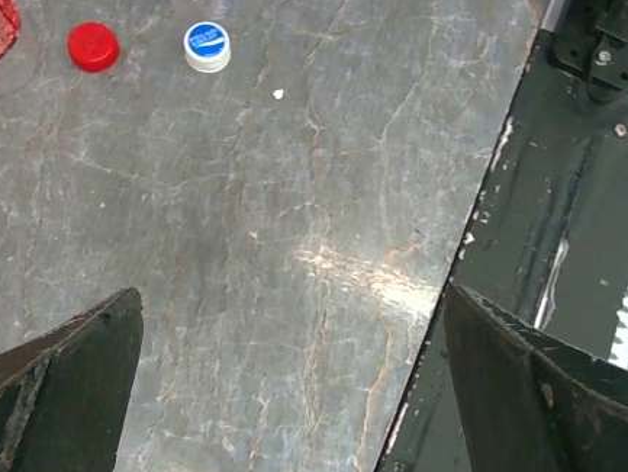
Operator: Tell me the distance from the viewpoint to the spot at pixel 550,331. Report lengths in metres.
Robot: 0.366 metres, roughly.
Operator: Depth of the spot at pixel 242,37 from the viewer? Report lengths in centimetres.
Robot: Around 38.9 centimetres.
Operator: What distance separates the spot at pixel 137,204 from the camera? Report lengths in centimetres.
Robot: Looks like 35.5 centimetres.
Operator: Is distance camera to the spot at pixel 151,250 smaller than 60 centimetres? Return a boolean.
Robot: True
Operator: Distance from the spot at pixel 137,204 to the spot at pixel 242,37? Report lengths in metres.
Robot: I get 0.137 metres.
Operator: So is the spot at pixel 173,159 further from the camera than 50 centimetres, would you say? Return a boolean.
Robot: False
